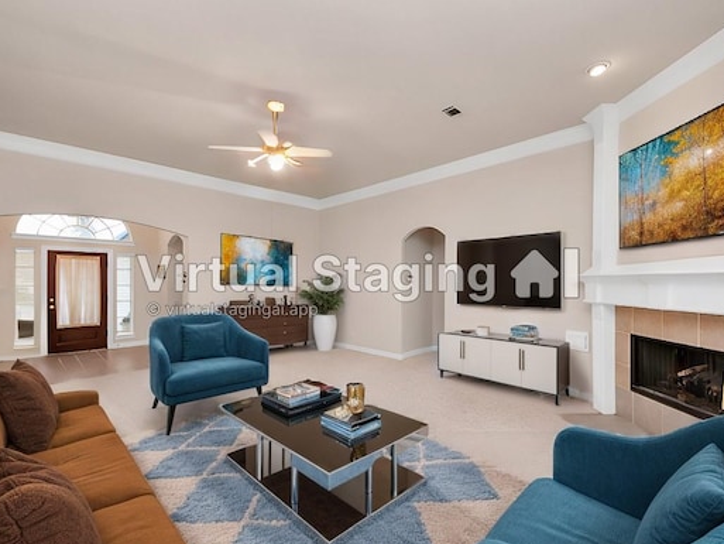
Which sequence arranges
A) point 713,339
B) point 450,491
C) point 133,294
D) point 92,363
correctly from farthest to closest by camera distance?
point 133,294, point 92,363, point 713,339, point 450,491

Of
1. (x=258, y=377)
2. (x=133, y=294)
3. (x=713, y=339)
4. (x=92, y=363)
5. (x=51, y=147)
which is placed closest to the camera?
(x=713, y=339)

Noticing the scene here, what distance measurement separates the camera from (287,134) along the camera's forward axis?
415 cm

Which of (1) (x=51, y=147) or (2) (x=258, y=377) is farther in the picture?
(1) (x=51, y=147)

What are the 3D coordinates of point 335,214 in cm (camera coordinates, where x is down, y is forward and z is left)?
(-110, 702, 51)

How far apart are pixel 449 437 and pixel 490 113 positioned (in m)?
3.04

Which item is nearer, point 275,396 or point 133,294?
point 275,396

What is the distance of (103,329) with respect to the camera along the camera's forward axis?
6.95 metres

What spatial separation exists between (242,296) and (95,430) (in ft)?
14.0

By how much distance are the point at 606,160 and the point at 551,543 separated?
11.5 ft

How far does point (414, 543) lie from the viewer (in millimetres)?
1738

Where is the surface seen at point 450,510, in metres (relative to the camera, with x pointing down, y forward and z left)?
(1.30, 1.98, -0.48)

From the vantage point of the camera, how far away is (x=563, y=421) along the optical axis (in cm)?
327

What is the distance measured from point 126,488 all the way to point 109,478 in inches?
5.5

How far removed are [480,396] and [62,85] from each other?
16.1ft

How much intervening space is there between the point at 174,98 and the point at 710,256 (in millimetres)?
4424

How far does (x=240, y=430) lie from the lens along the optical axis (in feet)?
9.83

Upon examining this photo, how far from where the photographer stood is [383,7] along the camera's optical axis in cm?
225

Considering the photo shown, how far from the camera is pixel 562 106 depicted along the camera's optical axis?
3.53m

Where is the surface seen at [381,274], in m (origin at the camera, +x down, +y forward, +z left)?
(0.05, 6.24, -0.33)

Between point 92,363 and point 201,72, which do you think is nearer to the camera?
point 201,72

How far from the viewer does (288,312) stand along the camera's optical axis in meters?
6.46

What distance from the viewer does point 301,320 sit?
6651mm
